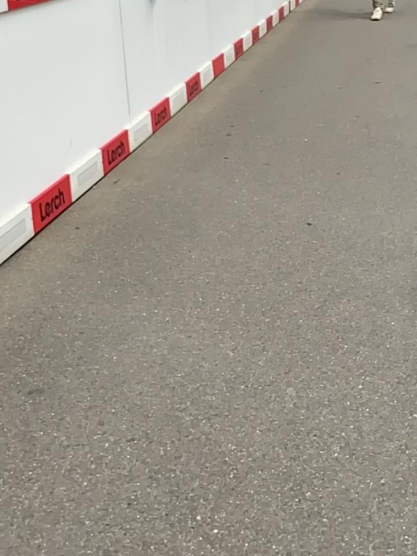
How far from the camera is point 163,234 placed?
415 cm

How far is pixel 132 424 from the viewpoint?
267cm

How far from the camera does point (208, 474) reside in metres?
2.43

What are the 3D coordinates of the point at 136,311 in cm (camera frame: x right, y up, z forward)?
(-26, -12, 340)

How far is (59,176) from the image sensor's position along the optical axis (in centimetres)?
451

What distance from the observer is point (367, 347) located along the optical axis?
122 inches

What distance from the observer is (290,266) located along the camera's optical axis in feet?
12.4

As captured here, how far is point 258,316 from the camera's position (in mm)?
3337

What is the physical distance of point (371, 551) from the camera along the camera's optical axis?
84.5 inches

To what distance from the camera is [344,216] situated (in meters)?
4.30
